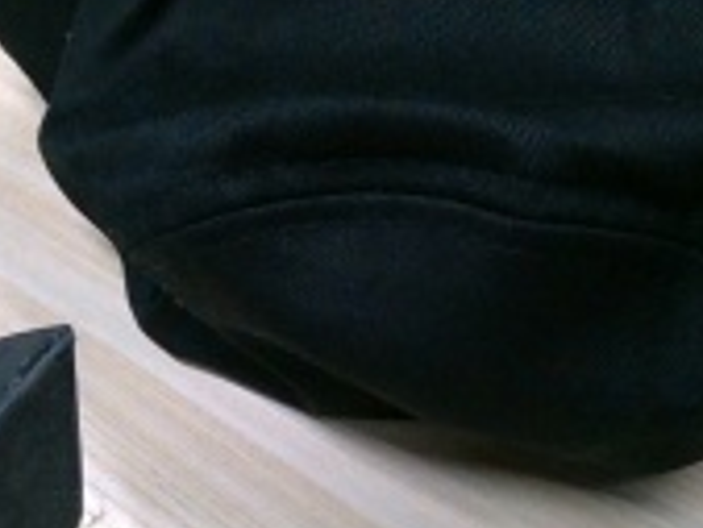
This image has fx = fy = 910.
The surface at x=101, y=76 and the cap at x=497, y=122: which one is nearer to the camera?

the cap at x=497, y=122

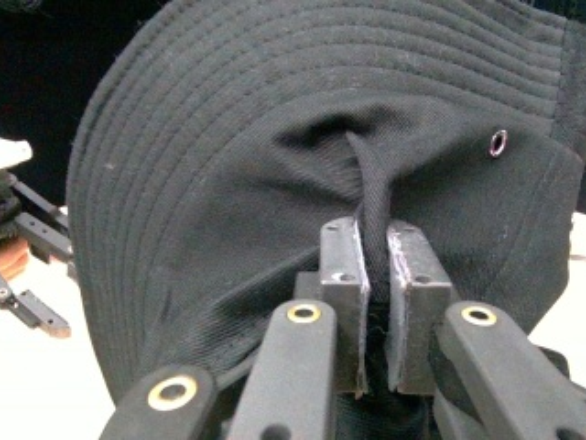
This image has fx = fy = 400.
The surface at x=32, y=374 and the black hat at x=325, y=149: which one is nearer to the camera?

the black hat at x=325, y=149

